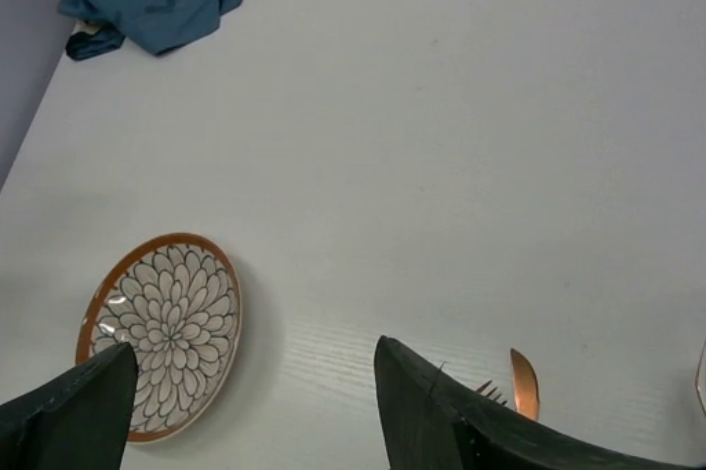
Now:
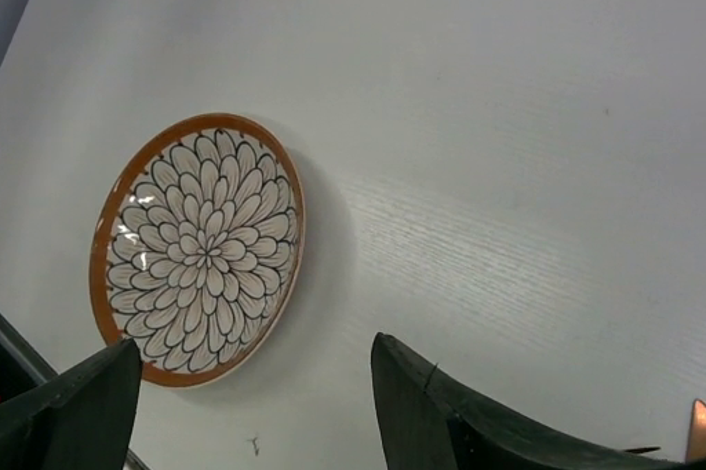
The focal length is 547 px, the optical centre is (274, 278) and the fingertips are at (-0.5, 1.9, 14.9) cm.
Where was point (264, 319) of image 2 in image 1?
[219, 373]
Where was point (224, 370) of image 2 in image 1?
[193, 416]
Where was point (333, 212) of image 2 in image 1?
[261, 295]
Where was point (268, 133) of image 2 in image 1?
[207, 240]
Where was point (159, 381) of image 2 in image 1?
[142, 439]
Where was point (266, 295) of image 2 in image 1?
[220, 357]
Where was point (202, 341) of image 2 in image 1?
[174, 405]
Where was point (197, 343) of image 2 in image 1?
[171, 408]
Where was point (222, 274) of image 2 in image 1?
[184, 351]
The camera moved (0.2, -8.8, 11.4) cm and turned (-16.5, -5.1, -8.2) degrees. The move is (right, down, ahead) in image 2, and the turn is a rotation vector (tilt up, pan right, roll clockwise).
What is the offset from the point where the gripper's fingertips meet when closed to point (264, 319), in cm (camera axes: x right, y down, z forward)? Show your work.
In image 1: (219, 373)
Lens distortion: small
Without the rotation = (219, 373) rotated by (16.5, 5.1, 8.2) degrees = (267, 209)
Disparity in y = 209 - 319 = -110 px
Pixels from centre = 209 - 278 = -69 px
Depth = (focal length * move down - pixels from centre * move ahead) / disparity = (547 * (-8.8) - (-69) * 11.4) / (-110) = (-4813.6 - (-786.6)) / (-110) = -4027 / (-110) = 36.6 cm
Right of the camera = (x - centre x) * depth / focal length = (264 - 274) * 36.6 / 547 = -0.7 cm
Down from the camera = (y - centre y) * depth / focal length = (319 - 278) * 36.6 / 547 = 2.7 cm
Offset = (right, down, depth) - fingertips = (-0.7, 2.7, 36.6) - (-0.5, 1.9, 14.9) = (-0.2, 0.8, 21.7) cm
Is that point where the fingertips would close? no
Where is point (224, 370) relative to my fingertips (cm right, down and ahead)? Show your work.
In image 1: (193, 416)
Lens distortion: small
Without the rotation = (193, 416) rotated by (16.5, 5.1, 8.2) degrees = (237, 247)
Disparity in y = 247 - 370 = -123 px
Pixels from centre = 247 - 278 = -31 px
Depth = (focal length * move down - pixels from centre * move ahead) / disparity = (547 * (-8.8) - (-31) * 11.4) / (-123) = (-4813.6 - (-353.4)) / (-123) = -4460.2 / (-123) = 36.3 cm
Right of the camera = (x - centre x) * depth / focal length = (224 - 274) * 36.3 / 547 = -3.3 cm
Down from the camera = (y - centre y) * depth / focal length = (370 - 278) * 36.3 / 547 = 6.1 cm
Offset = (right, down, depth) - fingertips = (-3.3, 6.1, 36.3) - (-0.5, 1.9, 14.9) = (-2.8, 4.2, 21.4) cm
Is that point where the fingertips would close? no
